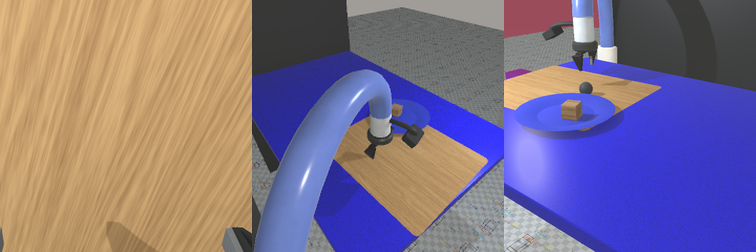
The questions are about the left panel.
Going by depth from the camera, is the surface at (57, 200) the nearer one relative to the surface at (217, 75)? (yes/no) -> No.
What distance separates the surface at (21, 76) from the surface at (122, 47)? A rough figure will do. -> From the surface at (21, 76) to the surface at (122, 47) it is 4 cm.
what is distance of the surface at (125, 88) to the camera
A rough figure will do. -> From the lens, the surface at (125, 88) is about 16 cm away.
